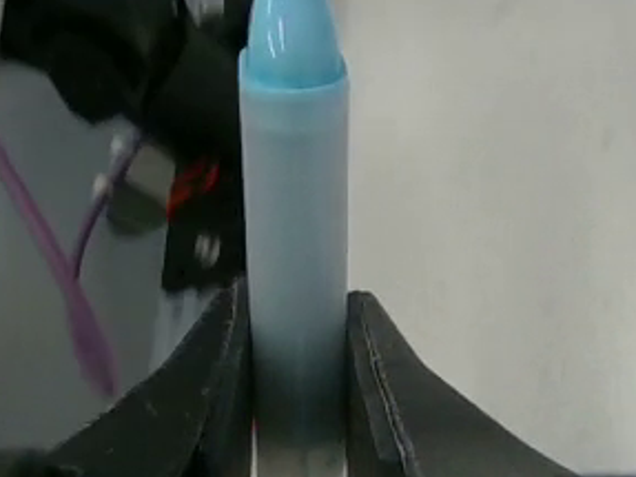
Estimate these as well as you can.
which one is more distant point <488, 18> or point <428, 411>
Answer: point <488, 18>
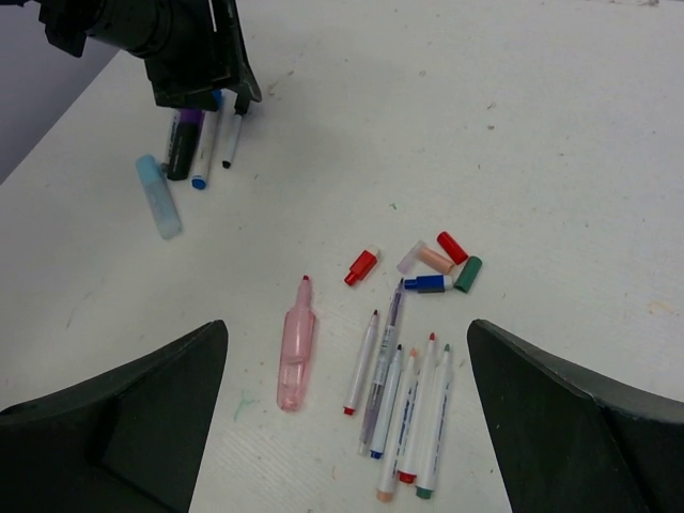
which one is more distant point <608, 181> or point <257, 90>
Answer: point <257, 90>
